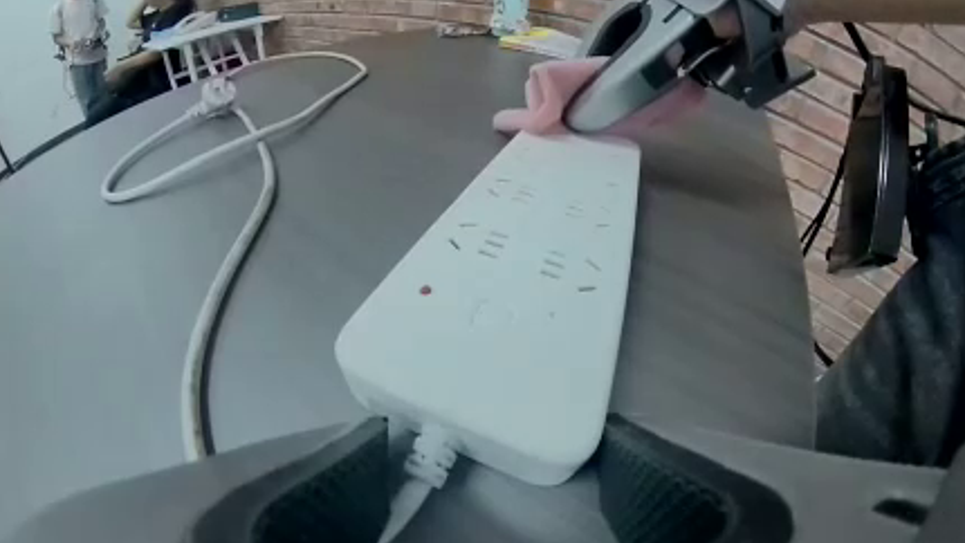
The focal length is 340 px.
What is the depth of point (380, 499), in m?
0.078
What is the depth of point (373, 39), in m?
0.640
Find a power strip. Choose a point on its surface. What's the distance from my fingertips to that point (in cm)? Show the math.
Where the fingertips would meet: pixel (518, 411), depth ≈ 11.0 cm
Power strip: pixel (503, 281), depth ≈ 12.2 cm
Ahead = object depth − fingertip depth = 12.2 − 11.0 = 1.2 cm
Right of the fingertips ≈ -0.5 cm
Down from the fingertips ≈ -4.4 cm
Total distance = √(ahead² + right² + down²) = √(1.2² + (-0.5)² + (-4.4)²) = 4.6 cm
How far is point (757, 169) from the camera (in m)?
0.309
